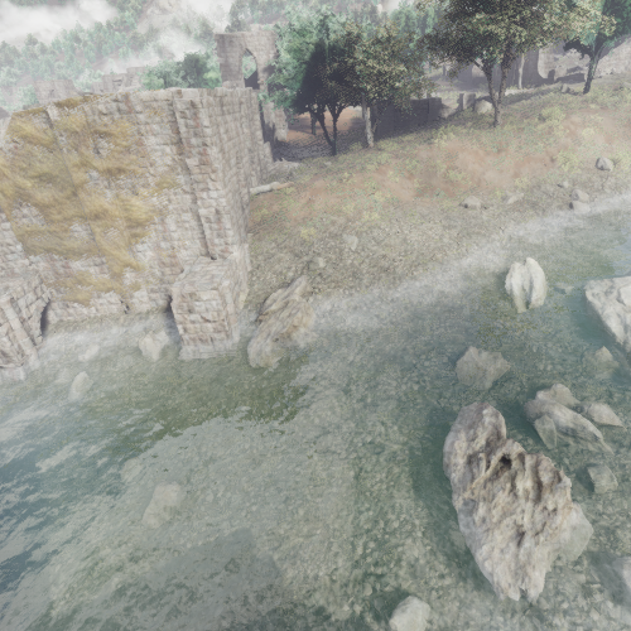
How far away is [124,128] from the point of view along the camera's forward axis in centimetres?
1676

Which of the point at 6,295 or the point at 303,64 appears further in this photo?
the point at 303,64

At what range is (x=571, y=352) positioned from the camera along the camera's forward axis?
14547mm

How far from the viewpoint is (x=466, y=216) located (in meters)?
23.6

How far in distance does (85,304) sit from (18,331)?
3.04 metres

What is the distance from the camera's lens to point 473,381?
553 inches

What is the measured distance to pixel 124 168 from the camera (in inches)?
691

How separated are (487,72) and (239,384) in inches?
1117

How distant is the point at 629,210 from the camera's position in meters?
22.7

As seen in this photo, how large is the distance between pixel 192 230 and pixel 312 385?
9336 millimetres

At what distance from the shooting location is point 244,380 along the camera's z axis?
16.2 m

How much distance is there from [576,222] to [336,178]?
569 inches

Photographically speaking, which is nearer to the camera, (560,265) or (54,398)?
(54,398)

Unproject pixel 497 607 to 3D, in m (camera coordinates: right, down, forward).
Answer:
(3.86, 6.13, 8.54)

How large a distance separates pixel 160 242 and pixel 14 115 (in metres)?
7.08

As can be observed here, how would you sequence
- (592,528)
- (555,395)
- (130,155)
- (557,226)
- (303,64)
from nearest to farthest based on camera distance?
(592,528) → (555,395) → (130,155) → (557,226) → (303,64)

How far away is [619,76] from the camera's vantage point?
36.1 meters

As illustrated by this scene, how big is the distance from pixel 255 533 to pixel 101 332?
44.0 ft

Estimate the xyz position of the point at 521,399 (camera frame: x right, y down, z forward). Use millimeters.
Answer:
(6839, 2753, 13058)

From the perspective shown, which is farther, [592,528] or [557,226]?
[557,226]

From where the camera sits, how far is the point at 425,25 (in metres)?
69.8

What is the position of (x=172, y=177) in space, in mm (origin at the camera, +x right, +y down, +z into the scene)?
(-6172, -6038, 17727)

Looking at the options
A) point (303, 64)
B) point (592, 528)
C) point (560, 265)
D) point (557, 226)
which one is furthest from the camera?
point (303, 64)
